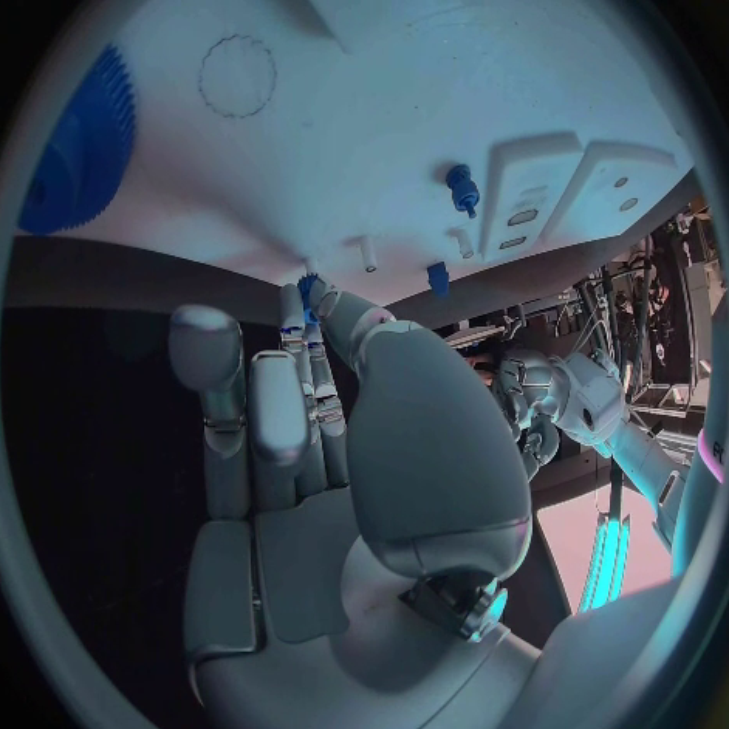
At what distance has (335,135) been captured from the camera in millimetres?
59

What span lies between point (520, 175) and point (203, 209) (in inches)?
6.12

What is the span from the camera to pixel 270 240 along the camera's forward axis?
104 mm

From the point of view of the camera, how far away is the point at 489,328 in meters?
1.289

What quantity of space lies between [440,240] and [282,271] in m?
0.122

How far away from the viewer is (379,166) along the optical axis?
0.253 feet

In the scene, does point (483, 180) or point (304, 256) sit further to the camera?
point (304, 256)

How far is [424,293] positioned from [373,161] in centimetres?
21.1

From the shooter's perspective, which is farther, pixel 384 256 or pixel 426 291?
pixel 426 291

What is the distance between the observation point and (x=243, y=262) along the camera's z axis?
11.4 centimetres

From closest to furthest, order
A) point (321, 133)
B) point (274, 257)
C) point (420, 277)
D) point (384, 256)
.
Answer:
point (321, 133) < point (274, 257) < point (384, 256) < point (420, 277)

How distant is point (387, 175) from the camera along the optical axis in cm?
8.3

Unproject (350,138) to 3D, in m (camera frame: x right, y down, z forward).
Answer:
(-0.005, -0.069, 0.061)

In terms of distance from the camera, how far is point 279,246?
0.113 m

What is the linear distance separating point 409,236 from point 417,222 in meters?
0.015

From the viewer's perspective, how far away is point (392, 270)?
0.183 m

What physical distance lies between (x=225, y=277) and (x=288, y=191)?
0.263ft

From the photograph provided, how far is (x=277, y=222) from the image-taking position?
0.306ft

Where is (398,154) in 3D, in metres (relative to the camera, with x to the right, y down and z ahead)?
(0.015, -0.073, 0.072)

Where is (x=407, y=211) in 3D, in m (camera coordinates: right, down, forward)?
(0.026, -0.073, 0.110)

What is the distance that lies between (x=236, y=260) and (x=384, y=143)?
101 mm

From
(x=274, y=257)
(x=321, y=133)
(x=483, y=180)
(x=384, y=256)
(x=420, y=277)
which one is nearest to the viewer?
(x=321, y=133)

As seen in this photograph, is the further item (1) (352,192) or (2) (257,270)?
(2) (257,270)
